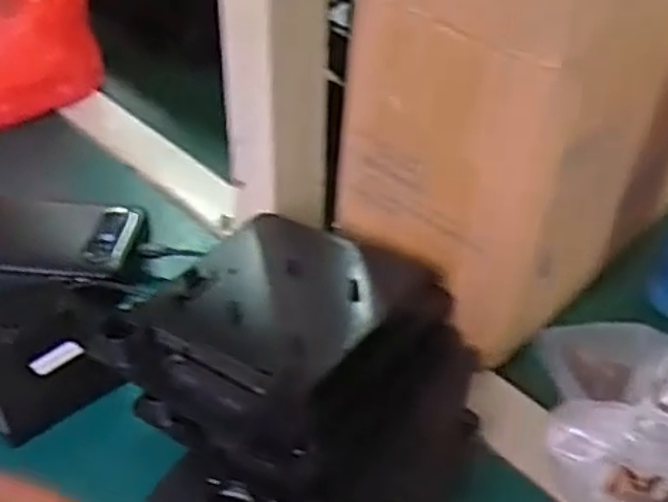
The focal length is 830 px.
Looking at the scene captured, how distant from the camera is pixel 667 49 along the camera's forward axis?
427 mm

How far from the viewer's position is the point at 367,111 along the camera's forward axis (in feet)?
1.408

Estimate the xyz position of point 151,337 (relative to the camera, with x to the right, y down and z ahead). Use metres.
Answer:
(-0.086, 0.041, 0.382)

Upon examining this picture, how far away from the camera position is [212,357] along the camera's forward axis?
0.381 m

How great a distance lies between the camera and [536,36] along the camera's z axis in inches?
13.83

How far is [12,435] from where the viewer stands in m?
0.413

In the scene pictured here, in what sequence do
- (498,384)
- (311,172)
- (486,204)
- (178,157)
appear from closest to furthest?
1. (486,204)
2. (498,384)
3. (311,172)
4. (178,157)

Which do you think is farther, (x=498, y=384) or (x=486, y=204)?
(x=498, y=384)

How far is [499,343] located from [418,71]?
0.151m

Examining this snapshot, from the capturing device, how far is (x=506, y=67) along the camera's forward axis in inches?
14.38

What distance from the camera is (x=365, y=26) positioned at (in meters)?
0.406

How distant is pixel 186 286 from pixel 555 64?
0.661 ft

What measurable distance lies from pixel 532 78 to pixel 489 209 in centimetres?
6.6

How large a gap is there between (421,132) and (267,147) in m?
0.110

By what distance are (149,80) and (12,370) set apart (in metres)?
0.458

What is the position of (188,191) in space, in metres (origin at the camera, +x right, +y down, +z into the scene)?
(-0.108, -0.043, 0.612)

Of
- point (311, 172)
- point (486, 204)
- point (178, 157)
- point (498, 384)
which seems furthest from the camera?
point (178, 157)

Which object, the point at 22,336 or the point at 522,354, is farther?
the point at 522,354

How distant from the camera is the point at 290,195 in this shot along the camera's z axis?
1.650 ft

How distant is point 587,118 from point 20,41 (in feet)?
1.486

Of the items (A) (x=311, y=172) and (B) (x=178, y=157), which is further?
(B) (x=178, y=157)

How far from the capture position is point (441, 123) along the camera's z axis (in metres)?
0.398

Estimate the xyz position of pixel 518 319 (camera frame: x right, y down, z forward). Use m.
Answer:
(0.095, 0.037, 0.446)
